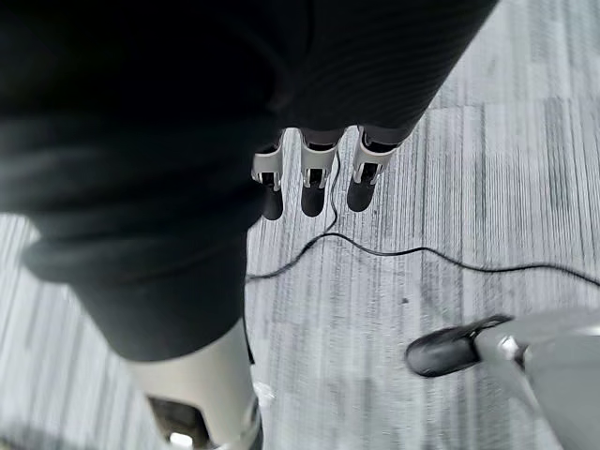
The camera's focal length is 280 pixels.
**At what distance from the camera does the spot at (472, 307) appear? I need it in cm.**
50.5 centimeters

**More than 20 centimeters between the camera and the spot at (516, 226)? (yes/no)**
Yes

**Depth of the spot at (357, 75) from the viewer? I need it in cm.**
6.7 centimeters

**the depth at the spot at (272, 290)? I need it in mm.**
614 millimeters

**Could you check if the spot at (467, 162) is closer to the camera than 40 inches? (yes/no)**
Yes

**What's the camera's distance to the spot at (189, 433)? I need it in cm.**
7.1 centimeters

